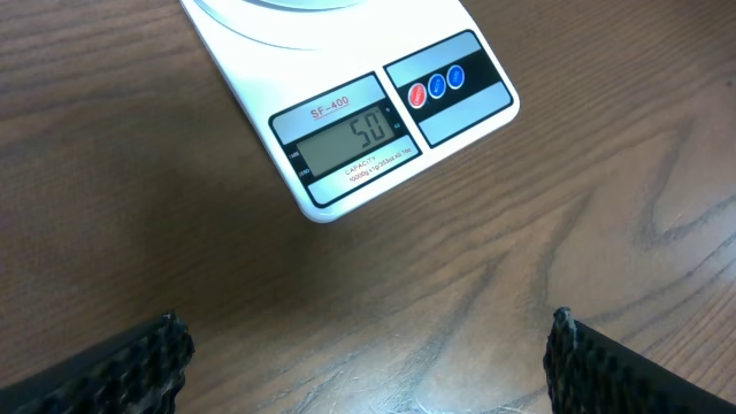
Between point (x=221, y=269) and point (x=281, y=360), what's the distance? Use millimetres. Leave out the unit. 54
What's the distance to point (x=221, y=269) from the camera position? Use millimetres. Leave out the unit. 188
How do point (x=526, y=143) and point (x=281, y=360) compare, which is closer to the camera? point (x=281, y=360)
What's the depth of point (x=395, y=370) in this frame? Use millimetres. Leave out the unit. 189
